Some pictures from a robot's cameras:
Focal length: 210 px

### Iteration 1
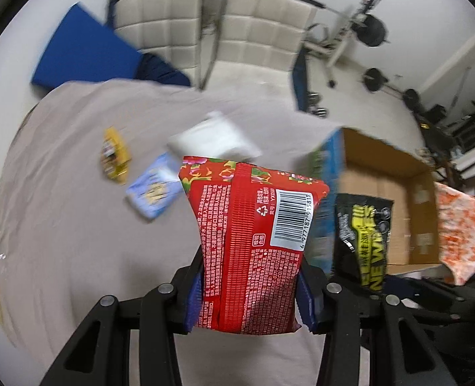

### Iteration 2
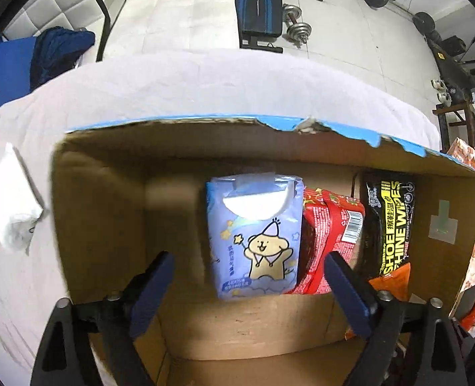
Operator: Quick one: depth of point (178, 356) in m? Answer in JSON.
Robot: {"answer_m": 0.19}
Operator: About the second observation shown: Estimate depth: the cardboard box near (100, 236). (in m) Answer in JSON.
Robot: {"answer_m": 0.10}
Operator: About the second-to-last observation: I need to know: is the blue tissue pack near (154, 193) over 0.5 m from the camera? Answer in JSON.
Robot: {"answer": false}
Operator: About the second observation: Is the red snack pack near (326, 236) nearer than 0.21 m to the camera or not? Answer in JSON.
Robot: {"answer": true}
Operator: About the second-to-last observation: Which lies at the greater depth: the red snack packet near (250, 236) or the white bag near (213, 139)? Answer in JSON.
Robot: {"answer": "white bag"}
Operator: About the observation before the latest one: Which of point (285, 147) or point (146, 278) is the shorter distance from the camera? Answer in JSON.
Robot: {"answer": "point (146, 278)"}
